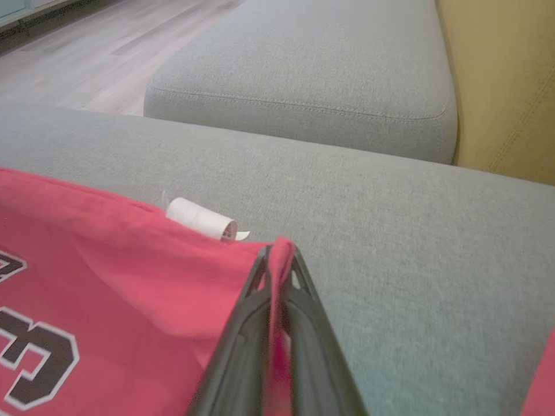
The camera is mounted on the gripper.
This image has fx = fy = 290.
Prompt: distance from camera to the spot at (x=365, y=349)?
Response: 15.4 cm

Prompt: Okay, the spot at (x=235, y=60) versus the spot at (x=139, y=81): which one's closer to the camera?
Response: The spot at (x=235, y=60)

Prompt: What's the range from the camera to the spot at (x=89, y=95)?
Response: 127.9 cm

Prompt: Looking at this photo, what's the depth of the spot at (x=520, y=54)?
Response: 33.6 cm

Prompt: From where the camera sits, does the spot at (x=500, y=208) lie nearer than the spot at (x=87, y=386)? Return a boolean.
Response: False

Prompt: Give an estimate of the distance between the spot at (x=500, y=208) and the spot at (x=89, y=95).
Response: 154.1 cm

